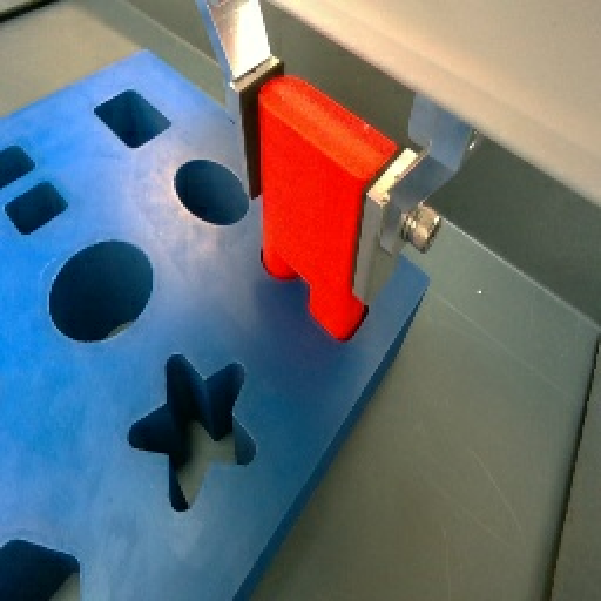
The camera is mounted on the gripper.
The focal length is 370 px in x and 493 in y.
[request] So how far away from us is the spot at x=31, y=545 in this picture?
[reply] about 115 millimetres
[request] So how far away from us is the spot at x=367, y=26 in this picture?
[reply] about 80 millimetres
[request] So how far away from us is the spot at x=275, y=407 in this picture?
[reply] about 141 millimetres
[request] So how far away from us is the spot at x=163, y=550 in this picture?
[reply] about 115 millimetres
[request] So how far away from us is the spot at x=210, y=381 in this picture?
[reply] about 147 millimetres
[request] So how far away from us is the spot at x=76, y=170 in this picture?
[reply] about 193 millimetres
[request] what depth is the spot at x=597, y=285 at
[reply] about 235 millimetres
